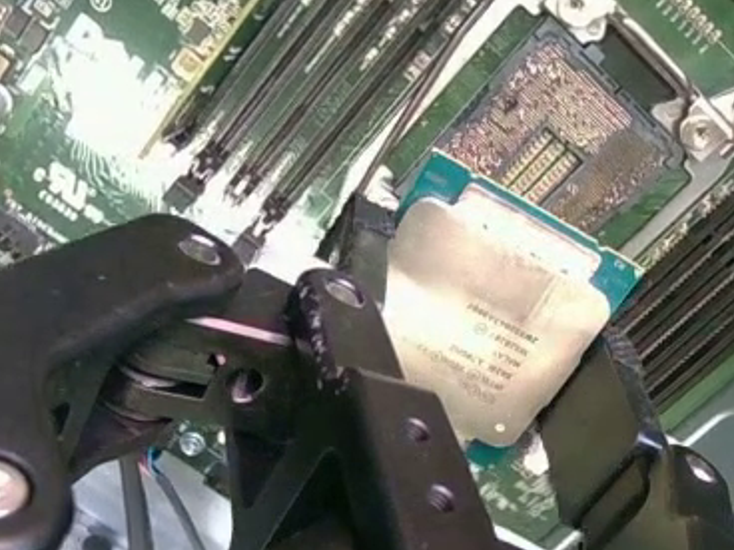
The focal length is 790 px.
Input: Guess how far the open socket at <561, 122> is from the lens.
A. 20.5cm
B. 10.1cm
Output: A.
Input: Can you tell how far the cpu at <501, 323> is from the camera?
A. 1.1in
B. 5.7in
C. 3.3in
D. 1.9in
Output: B.
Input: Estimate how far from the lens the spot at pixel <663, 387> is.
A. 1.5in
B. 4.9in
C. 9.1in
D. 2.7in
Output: C.
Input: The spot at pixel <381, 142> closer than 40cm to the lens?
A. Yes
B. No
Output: A.
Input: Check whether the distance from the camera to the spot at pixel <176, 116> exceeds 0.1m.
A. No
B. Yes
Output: B.
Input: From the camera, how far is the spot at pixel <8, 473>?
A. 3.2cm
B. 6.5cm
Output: B.
